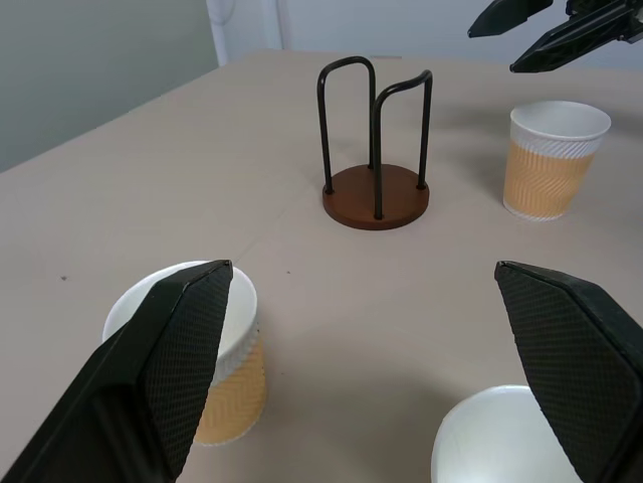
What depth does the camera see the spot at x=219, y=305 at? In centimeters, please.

I'd estimate 9.5 cm.

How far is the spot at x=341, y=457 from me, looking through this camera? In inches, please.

I'd estimate 8.6 in.

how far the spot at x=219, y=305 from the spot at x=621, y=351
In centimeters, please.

Approximately 7.9 cm.

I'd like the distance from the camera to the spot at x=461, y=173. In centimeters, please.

Around 40.8 cm.

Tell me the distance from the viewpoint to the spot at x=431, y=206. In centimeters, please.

37.6 cm, roughly.

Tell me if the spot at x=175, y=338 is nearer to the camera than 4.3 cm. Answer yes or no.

No.

